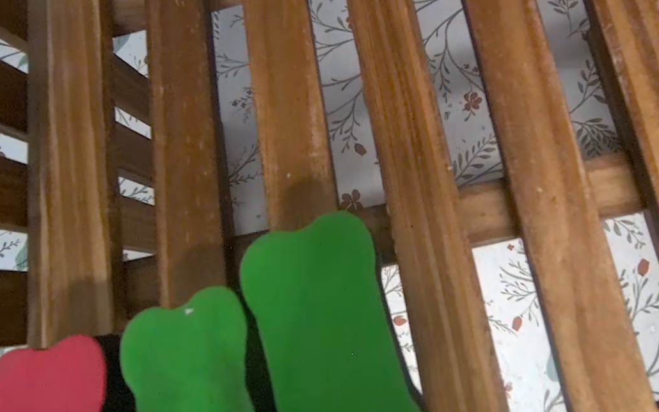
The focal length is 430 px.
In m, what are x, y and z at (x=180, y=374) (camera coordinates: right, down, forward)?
(-0.040, 0.043, 0.124)

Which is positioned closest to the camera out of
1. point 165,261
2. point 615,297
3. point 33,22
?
point 615,297

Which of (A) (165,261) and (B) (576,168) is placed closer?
(B) (576,168)

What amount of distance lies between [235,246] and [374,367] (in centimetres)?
6.6

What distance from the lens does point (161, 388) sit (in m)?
0.124

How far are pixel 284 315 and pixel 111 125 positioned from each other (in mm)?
103

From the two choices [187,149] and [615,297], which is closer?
[615,297]

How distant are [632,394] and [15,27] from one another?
0.247m

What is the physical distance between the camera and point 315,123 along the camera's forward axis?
0.149 m

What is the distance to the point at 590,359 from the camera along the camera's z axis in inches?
4.52

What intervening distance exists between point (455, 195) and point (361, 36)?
0.202 ft

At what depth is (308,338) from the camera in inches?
4.62

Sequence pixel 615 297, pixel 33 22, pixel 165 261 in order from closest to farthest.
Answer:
pixel 615 297, pixel 165 261, pixel 33 22

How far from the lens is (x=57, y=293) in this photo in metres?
0.160

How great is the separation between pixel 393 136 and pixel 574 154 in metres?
0.057

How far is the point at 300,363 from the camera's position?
0.117m

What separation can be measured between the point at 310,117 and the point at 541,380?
208 mm

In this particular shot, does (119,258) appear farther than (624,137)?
Yes

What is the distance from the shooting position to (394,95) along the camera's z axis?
14.3 cm

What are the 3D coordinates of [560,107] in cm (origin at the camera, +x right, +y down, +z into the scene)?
(7.4, -2.9, 12.9)

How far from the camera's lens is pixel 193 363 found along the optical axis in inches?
4.86

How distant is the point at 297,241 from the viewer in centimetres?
12.2

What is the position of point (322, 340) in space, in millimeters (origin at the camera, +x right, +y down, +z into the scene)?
(-1, 33, 116)
